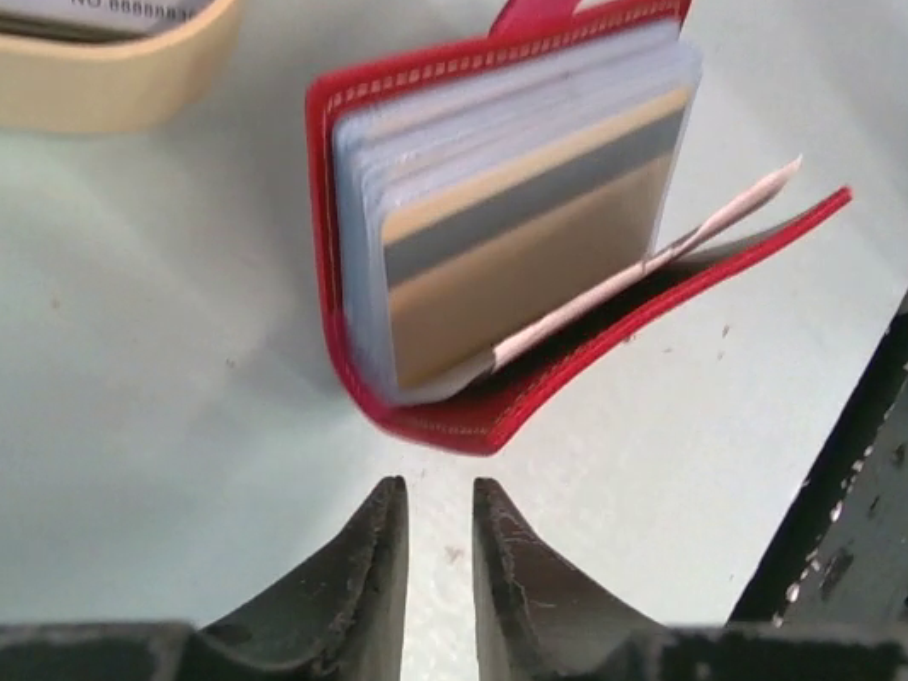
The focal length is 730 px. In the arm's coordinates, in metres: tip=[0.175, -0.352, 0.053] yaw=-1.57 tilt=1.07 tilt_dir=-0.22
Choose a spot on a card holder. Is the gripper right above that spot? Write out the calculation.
Card holder: pixel (465, 424)
Spot straight below the gripper: (376, 498)
Error right in the image ≈ 0.000 m
Error up in the image ≈ 0.013 m
Image right, in the arm's axes = (cos(yaw), sin(yaw)) = (cos(-1.57), sin(-1.57)) = (0.001, -1.000)
Image up, in the arm's axes = (-sin(yaw), cos(yaw)) = (1.000, 0.001)
Move = error right * image right + error up * image up = 0.000 * (0.001, -1.000) + 0.013 * (1.000, 0.001) = (0.013, 0.000) m
New position = tip + move = (0.175, -0.352) + (0.013, 0.000) = (0.188, -0.352) m
Distance to move = sqrt(0.013^2 + 0.000^2) = 0.013 m
Lined up (within 0.02 m)? 0.013 < 0.02, so yes
